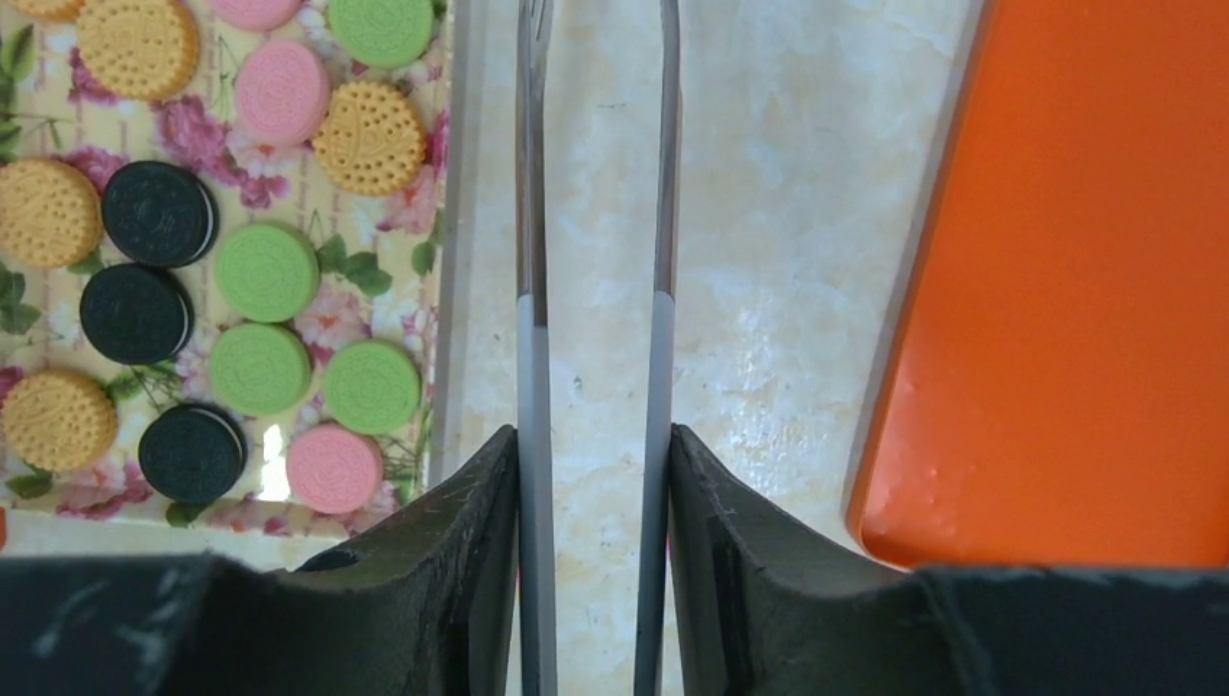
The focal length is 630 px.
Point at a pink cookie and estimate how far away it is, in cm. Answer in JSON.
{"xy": [335, 460], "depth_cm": 29.7}
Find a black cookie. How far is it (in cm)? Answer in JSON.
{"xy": [160, 209], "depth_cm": 27.2}
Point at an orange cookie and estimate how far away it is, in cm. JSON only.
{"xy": [368, 144], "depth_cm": 27.0}
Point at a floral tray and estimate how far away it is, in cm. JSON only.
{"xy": [65, 122], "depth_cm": 27.9}
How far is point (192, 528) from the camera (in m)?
0.312
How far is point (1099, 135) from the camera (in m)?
0.284
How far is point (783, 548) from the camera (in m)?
0.079
